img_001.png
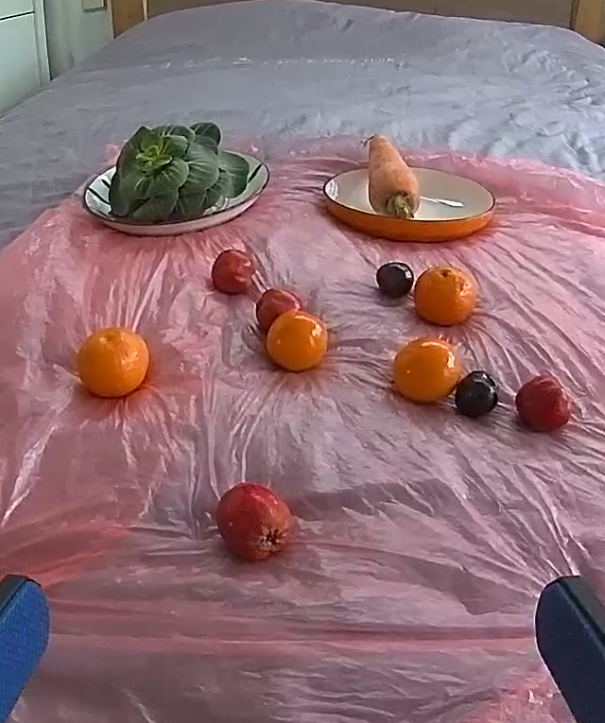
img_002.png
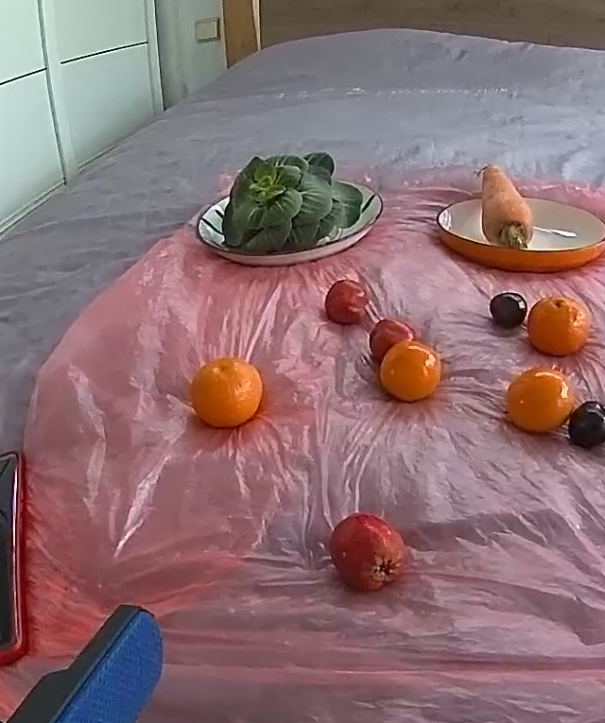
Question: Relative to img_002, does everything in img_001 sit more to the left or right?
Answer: left

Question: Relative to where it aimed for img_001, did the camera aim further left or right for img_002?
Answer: left

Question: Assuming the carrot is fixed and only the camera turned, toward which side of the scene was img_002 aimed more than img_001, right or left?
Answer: left

